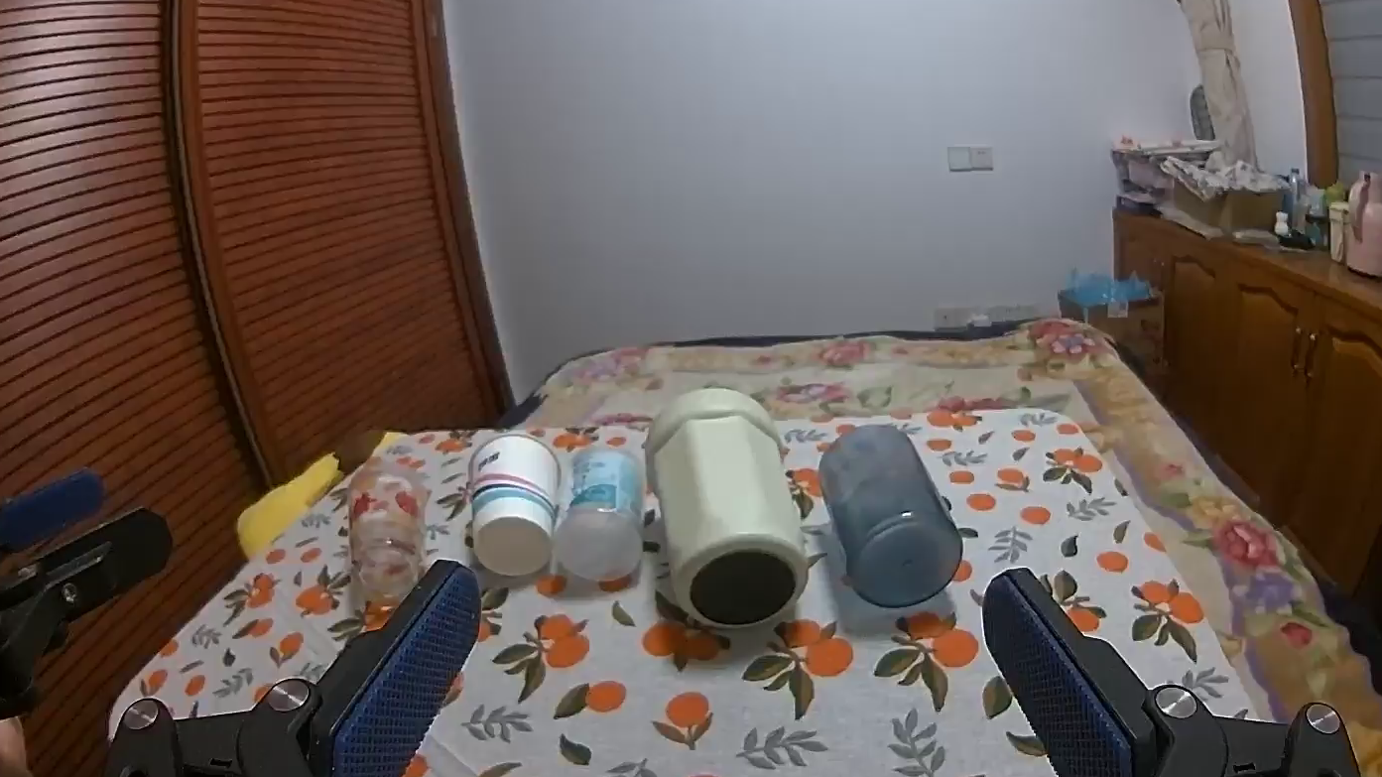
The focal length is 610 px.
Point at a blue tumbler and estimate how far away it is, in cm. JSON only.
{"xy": [899, 538], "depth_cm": 29.5}
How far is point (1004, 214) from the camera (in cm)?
210.4
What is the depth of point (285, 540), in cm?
42.9
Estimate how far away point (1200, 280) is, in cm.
142.0
